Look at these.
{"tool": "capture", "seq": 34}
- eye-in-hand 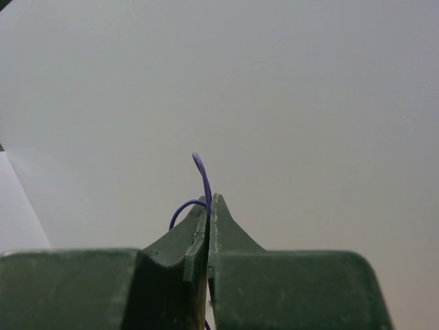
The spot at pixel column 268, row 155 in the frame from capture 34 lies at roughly twenty-one inches from the camera.
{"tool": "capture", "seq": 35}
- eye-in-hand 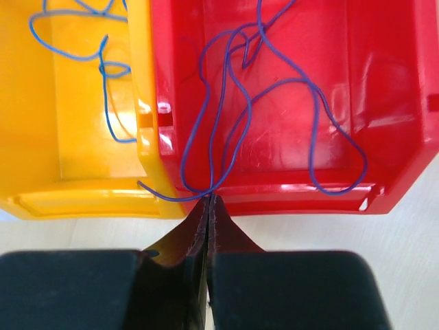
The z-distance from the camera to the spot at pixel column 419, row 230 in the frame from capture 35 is seven inches.
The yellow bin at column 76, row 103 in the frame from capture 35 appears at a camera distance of eight inches.
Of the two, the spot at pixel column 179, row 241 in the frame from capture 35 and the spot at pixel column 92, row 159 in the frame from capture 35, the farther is the spot at pixel column 92, row 159 in the frame from capture 35.
